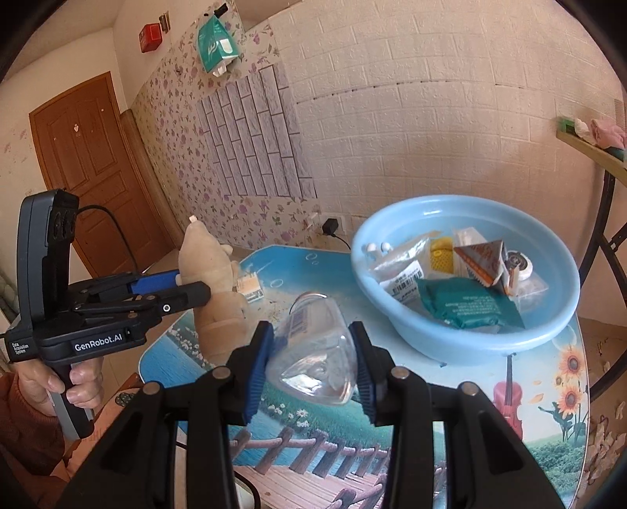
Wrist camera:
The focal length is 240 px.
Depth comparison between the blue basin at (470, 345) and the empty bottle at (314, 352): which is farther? The blue basin is further away.
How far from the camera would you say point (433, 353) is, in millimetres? It's about 190 mm away.
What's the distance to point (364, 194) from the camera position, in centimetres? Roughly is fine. Roughly 84 cm.
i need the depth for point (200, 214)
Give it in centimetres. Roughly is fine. Approximately 164 cm.
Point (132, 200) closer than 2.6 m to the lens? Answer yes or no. yes
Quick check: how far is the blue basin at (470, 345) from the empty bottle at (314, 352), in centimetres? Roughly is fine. Roughly 10 cm.
